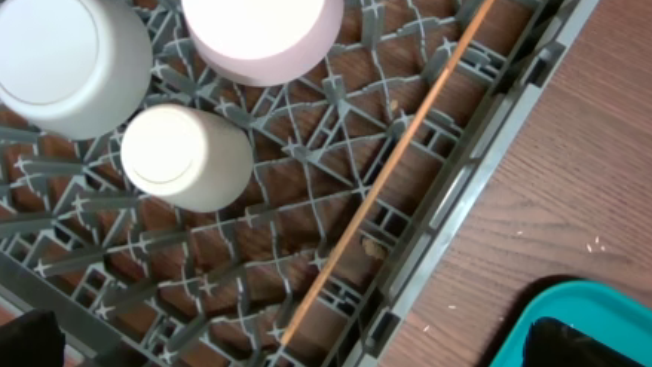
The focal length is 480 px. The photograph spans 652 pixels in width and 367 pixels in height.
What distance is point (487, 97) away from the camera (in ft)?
1.243

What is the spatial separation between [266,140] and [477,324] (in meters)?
0.226

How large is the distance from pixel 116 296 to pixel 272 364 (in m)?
0.142

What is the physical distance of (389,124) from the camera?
1.295 feet

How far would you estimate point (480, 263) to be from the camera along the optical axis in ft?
1.301

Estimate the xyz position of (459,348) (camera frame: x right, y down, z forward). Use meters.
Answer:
(0.106, 0.131, 0.397)

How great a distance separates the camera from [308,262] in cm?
39.9

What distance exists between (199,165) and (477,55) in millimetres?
248

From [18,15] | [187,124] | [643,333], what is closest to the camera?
[187,124]

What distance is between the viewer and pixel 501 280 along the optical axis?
1.298 ft

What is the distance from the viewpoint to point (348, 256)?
0.396 metres

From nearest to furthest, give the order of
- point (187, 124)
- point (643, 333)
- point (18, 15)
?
1. point (187, 124)
2. point (18, 15)
3. point (643, 333)

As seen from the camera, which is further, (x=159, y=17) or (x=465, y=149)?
(x=159, y=17)

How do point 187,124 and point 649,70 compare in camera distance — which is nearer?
point 187,124

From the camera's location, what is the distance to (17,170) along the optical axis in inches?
16.39

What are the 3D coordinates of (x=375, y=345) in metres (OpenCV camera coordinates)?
(0.028, 0.094, 0.286)

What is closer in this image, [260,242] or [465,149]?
[465,149]

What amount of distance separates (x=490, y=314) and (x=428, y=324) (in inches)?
1.96

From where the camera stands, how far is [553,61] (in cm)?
24.8

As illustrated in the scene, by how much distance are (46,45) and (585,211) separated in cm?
40.8

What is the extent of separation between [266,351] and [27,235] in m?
0.234

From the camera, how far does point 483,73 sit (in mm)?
390

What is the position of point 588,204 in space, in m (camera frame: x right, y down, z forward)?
(0.206, 0.016, 0.392)
